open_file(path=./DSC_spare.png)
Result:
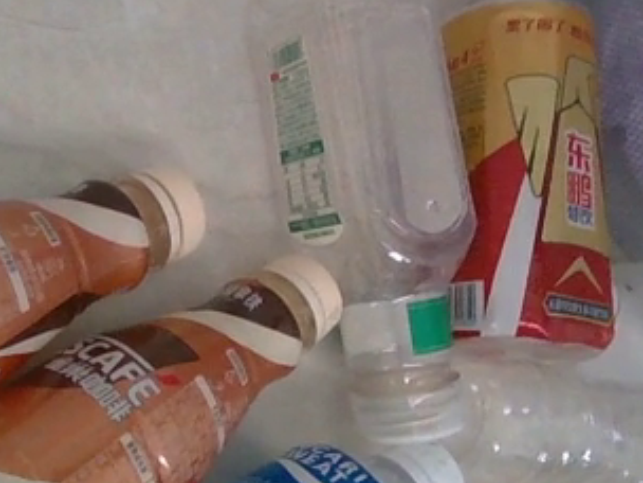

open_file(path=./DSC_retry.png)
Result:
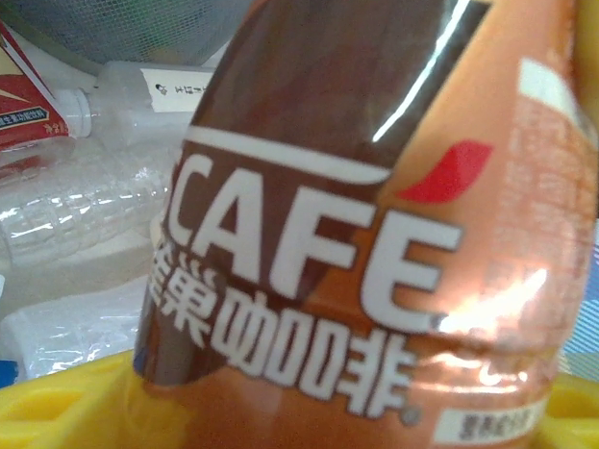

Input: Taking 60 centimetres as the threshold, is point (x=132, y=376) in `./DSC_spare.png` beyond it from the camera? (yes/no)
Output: no
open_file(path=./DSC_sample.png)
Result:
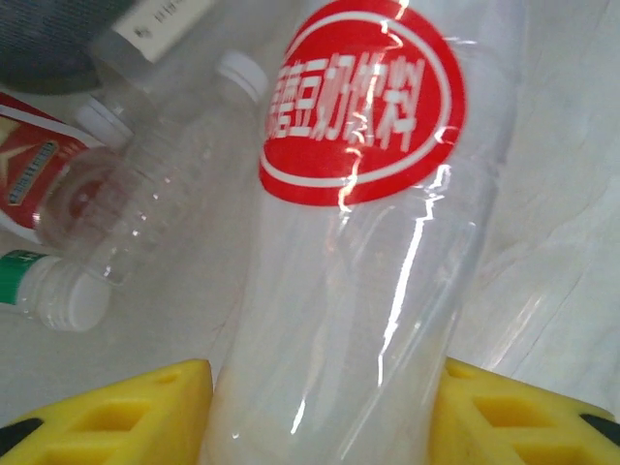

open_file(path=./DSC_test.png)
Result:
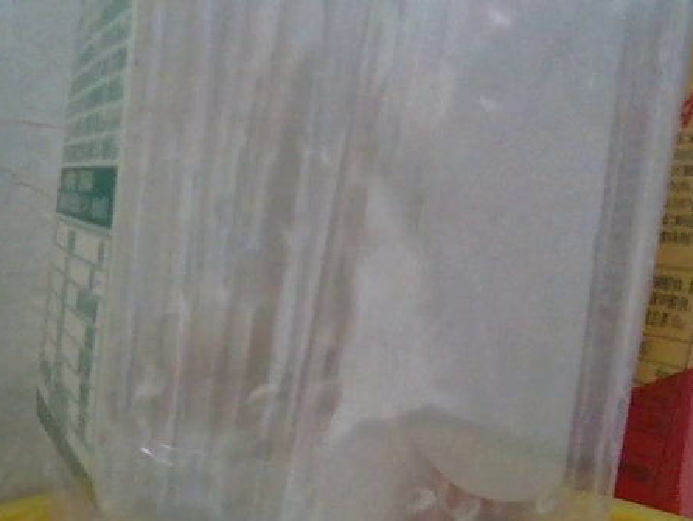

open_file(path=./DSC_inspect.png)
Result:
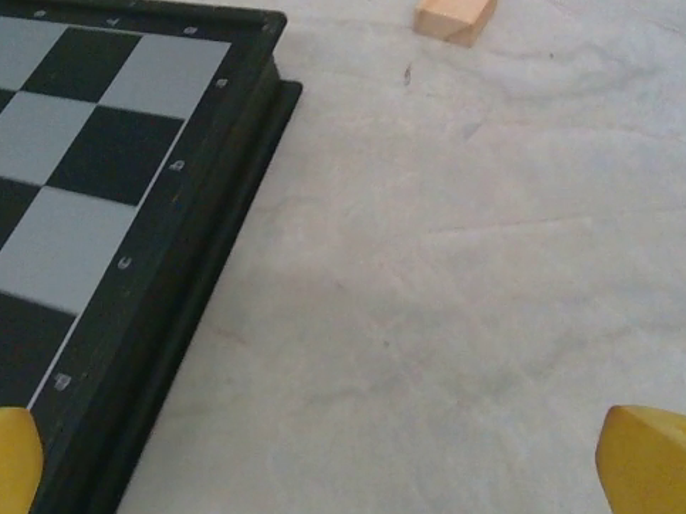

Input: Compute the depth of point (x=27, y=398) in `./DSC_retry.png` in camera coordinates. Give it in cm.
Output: Somewhere near 6.9 centimetres.
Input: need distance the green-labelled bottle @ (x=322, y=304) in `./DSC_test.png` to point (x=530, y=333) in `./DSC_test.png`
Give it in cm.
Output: 3.7 centimetres
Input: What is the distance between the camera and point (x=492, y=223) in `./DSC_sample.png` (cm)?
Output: Depth: 25.1 centimetres.
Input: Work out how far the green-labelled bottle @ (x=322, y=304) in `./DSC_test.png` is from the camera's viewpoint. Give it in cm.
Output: About 9.0 centimetres from the camera.
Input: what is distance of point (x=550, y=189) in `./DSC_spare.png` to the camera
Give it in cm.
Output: Roughly 32.5 centimetres.
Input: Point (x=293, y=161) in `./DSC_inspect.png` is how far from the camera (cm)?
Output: It's about 23.6 centimetres away.
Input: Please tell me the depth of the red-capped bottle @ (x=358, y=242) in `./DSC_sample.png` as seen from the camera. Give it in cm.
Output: Somewhere near 6.5 centimetres.
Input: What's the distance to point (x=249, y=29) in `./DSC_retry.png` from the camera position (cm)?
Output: The camera is 6.2 centimetres from point (x=249, y=29) in `./DSC_retry.png`.
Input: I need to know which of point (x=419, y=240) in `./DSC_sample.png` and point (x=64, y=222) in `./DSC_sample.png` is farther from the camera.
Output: The farther one is point (x=64, y=222) in `./DSC_sample.png`.
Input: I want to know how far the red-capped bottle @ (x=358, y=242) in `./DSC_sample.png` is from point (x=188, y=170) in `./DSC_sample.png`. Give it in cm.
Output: It's about 19.3 centimetres.
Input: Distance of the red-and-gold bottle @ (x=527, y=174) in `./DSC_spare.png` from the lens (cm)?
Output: Approximately 32.5 centimetres.
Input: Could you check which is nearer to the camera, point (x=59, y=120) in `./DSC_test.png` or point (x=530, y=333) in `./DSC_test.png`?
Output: Point (x=59, y=120) in `./DSC_test.png`, it seems.
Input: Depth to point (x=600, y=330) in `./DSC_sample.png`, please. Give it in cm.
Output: Looks like 23.7 centimetres.
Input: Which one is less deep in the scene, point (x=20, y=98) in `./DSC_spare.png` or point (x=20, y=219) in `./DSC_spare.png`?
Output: The closer one is point (x=20, y=219) in `./DSC_spare.png`.
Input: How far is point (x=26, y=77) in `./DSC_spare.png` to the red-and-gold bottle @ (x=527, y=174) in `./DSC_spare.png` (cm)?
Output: Looks like 18.8 centimetres.
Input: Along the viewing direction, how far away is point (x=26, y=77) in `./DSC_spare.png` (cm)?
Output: Estimated at 27.0 centimetres.
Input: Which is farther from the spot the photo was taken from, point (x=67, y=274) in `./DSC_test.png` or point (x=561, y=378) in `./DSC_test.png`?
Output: That's point (x=561, y=378) in `./DSC_test.png`.
